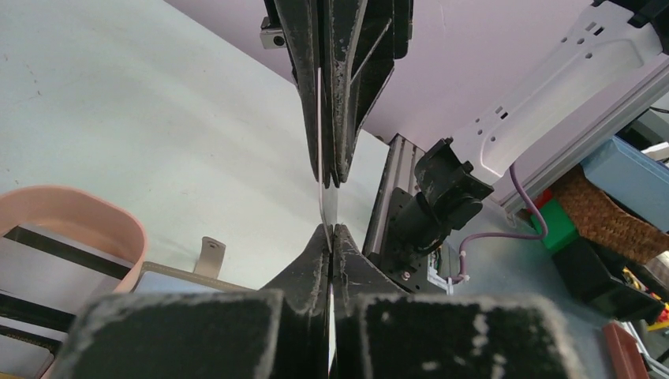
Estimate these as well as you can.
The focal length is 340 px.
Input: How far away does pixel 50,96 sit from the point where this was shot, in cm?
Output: The depth is 35.9 centimeters.
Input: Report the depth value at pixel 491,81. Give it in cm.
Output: Approximately 65.0 centimeters.
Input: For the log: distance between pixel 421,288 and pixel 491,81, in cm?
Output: They're about 44.5 centimeters apart.
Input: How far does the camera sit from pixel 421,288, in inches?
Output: 16.8 inches or so.
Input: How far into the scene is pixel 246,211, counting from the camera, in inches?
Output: The camera is 15.2 inches from pixel 246,211.
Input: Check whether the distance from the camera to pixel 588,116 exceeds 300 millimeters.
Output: Yes
